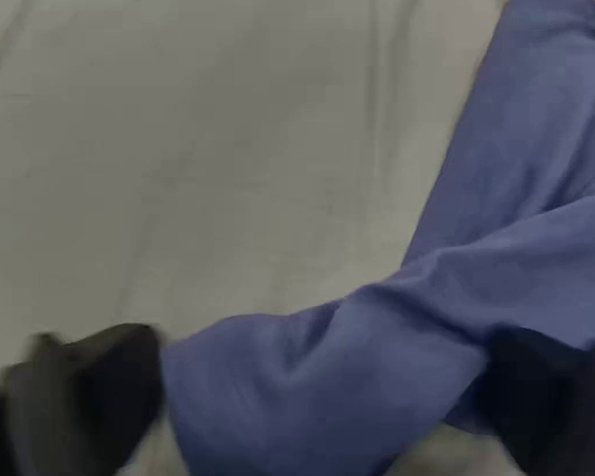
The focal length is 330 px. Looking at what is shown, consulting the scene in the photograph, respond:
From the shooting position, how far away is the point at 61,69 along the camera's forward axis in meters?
0.159

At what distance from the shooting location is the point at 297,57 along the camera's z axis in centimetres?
15.9

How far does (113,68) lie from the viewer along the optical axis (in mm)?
158

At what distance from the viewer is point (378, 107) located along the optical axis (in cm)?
15.6

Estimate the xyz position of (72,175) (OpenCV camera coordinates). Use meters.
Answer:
(-0.122, -0.028, 0.149)

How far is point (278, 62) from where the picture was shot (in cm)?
15.9

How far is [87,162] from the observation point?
0.150 metres

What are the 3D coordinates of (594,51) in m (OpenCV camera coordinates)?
(0.219, -0.126, 0.143)

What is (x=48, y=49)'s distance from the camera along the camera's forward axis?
0.535 ft

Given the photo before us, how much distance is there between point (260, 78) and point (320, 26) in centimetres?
4.9

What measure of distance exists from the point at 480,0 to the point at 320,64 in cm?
14.0

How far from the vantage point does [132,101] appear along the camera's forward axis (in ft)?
0.507

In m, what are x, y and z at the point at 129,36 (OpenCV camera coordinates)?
(-0.110, -0.121, 0.162)

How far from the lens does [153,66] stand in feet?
0.516
